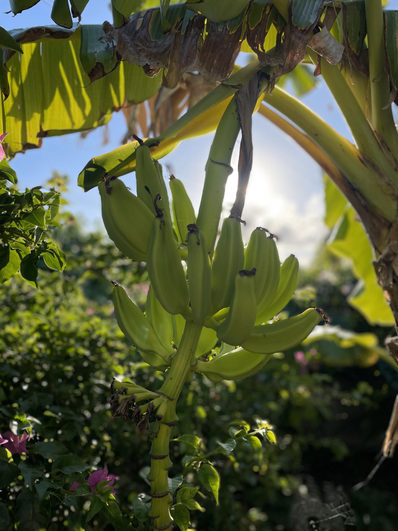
Operator: will need to grip the banana bunch at pixel [204, 279], how wide is it
(in m) Roughly is fine.
Robot: 0.38 meters
Operator: What is the true length of the green vine leaf at pixel [209, 479], not its size in pixels in m? Roughly is fine.
Robot: 0.07 meters
Operator: I'd like to know the width of the pink bougainvillea flower at pixel [97, 480]. (in m) Roughly is fine.
Robot: 0.05 meters
Operator: open gripper how much for the green vine leaf at pixel [209, 479] in m? Roughly is fine.
Robot: 0.03 meters
Operator: So how long's the pink bougainvillea flower at pixel [97, 480] in m? Roughly is fine.
Robot: 0.09 meters
